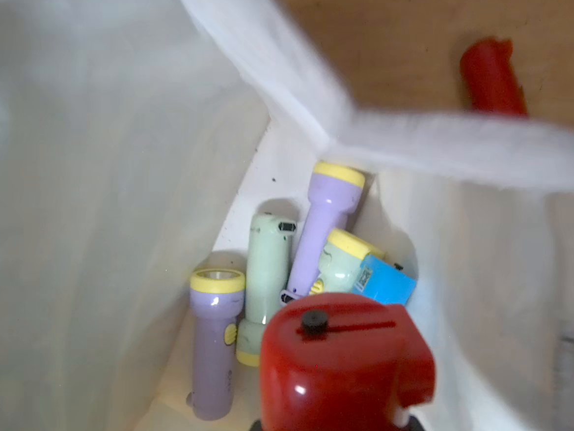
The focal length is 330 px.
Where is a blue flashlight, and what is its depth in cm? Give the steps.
Position in the image: (384, 286)
Edges: (360, 272), (412, 293)
Size in pixels = √((412 − 360)² + (293 − 272)²) = 56 px
Actual size ≈ 3.7 cm
Distance from the camera = focal length × actual size ÷ size in pixels = 330 × 3.7 ÷ 56 = 21.8 cm
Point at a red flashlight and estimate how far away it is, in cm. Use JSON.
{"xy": [336, 389], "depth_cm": 6.6}
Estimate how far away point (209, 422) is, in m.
0.277
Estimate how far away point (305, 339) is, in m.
0.073
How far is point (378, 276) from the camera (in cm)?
21.9
